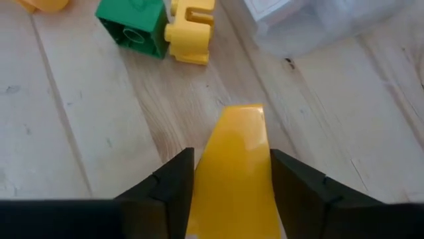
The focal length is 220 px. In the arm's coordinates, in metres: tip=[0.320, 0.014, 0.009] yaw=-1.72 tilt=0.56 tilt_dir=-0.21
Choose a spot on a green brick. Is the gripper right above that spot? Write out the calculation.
Green brick: at (132, 23)
Where the gripper would land: (232, 156)
Gap right in the picture ≈ -0.052 m
Gap up in the picture ≈ 0.067 m
Picture right, in the arm's axes = (cos(yaw), sin(yaw)) = (cos(-1.72), sin(-1.72)) = (-0.149, -0.989)
Picture up, in the arm's axes = (-sin(yaw), cos(yaw)) = (0.989, -0.149)
Move = gap right × picture right + gap up × picture up = -0.052 × (-0.149, -0.989) + 0.067 × (0.989, -0.149) = (0.074, 0.041) m
New position = tip + move = (0.320, 0.014) + (0.074, 0.041) = (0.394, 0.055) m
Distance to move = √(0.074² + 0.041²) = 0.085 m
Lined up (within 0.02 m)? 0.085 ≥ 0.02, so no
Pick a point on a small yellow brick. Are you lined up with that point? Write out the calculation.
Small yellow brick: at (188, 30)
Where the gripper would land: (232, 156)
Gap right in the picture ≈ -0.022 m
Gap up in the picture ≈ 0.064 m
Picture right, in the arm's axes = (cos(yaw), sin(yaw)) = (cos(-1.72), sin(-1.72)) = (-0.149, -0.989)
Picture up, in the arm's axes = (-sin(yaw), cos(yaw)) = (0.989, -0.149)
Move = gap right × picture right + gap up × picture up = -0.022 × (-0.149, -0.989) + 0.064 × (0.989, -0.149) = (0.067, 0.012) m
New position = tip + move = (0.320, 0.014) + (0.067, 0.012) = (0.387, 0.026) m
Distance to move = √(0.067² + 0.012²) = 0.068 m
Lined up (within 0.02 m)? 0.068 ≥ 0.02, so no
